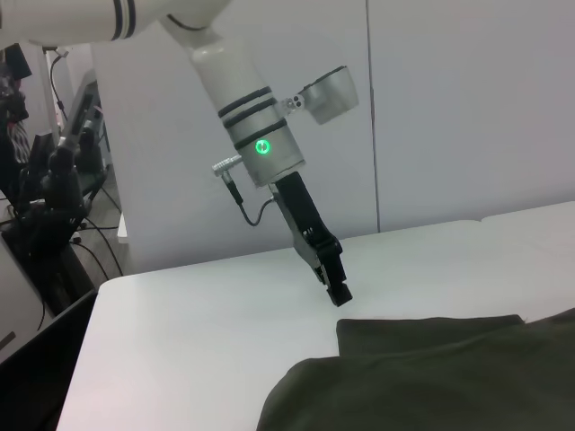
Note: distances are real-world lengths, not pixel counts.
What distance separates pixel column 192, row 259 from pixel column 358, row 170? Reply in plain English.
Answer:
It's about 301 mm.
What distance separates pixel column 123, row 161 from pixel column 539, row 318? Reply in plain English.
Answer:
approx 590 mm
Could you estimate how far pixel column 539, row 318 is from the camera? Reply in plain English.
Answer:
That's 572 mm.
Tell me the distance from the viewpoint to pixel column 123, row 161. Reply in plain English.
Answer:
Approximately 809 mm.
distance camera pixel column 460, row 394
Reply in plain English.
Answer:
Approximately 445 mm.
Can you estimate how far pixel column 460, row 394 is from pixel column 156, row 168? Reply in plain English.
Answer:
roughly 550 mm
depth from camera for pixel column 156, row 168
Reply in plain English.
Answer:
That's 819 mm.
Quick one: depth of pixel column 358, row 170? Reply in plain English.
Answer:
875 mm, roughly.
